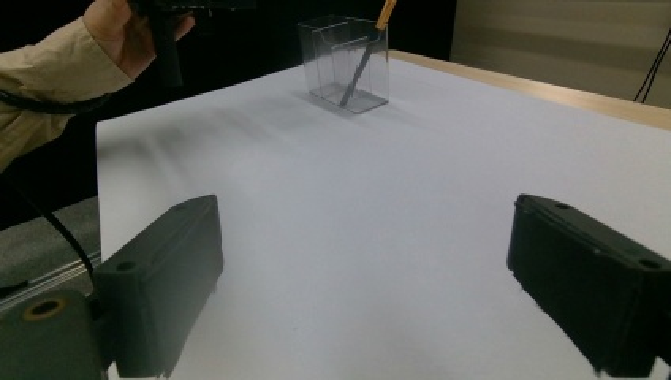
- camera depth of point [247, 155]: 39.7 cm
- point [337, 288] distance from lens: 23.2 cm
- depth at point [24, 119]: 36.8 cm
- camera depth of point [235, 18]: 107.7 cm
- sensor-to-point [496, 284] distance: 21.8 cm
- d(point [247, 155], point [235, 18]): 87.1 cm
- depth to point [263, 292]: 23.8 cm
